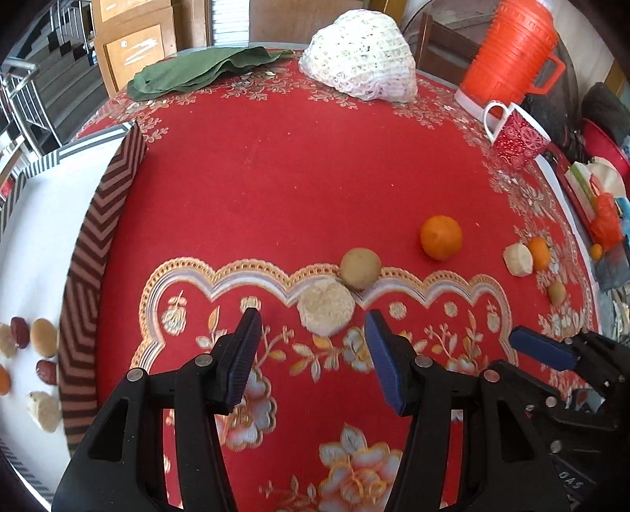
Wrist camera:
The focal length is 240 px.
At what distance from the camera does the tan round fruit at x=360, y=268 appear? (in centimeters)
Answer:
13.1 centimetres.
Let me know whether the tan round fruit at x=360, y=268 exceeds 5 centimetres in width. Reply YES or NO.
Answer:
NO.
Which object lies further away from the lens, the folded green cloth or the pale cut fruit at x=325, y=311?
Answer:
The folded green cloth.
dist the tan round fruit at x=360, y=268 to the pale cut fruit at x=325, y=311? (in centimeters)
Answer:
3.1 centimetres.
